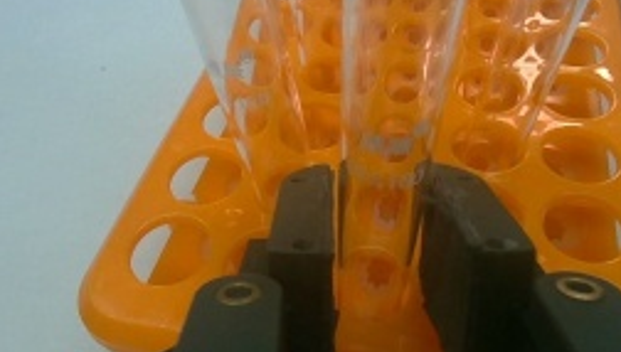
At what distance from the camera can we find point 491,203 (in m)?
0.09

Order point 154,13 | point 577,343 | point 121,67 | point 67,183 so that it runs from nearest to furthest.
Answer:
1. point 577,343
2. point 67,183
3. point 121,67
4. point 154,13

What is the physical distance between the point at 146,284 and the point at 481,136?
3.50 inches

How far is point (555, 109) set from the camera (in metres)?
0.14

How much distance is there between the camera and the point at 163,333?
0.11 m

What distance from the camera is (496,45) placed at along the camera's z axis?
0.510 feet

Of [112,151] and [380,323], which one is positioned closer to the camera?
[380,323]

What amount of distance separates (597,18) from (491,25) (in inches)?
1.38

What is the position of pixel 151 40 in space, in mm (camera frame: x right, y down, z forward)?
(-76, -65, 267)

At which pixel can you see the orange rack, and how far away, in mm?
(582, 168), 130 mm

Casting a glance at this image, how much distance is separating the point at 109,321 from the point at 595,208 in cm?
11.0

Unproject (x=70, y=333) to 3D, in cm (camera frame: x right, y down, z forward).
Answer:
(-7.3, 4.8, 16.3)

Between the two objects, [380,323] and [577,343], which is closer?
[577,343]

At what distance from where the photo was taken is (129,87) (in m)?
0.24

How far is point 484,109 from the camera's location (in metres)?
0.14

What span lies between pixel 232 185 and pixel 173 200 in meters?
0.01

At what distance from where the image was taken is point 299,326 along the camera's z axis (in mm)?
78

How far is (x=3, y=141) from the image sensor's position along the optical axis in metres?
0.23
